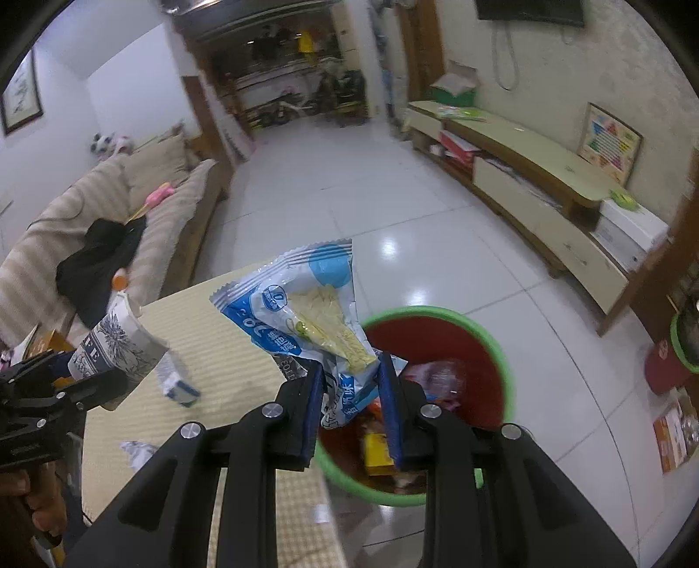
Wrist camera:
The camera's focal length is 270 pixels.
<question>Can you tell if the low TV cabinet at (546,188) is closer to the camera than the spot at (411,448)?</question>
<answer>no</answer>
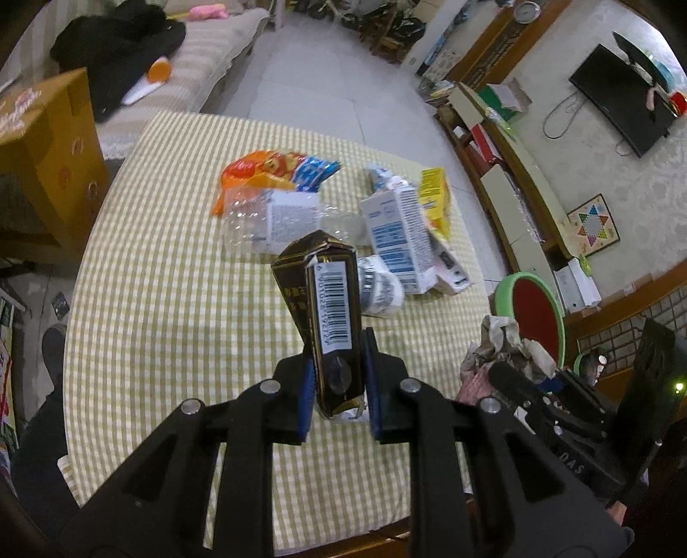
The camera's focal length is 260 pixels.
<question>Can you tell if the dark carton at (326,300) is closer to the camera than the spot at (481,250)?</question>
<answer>yes</answer>
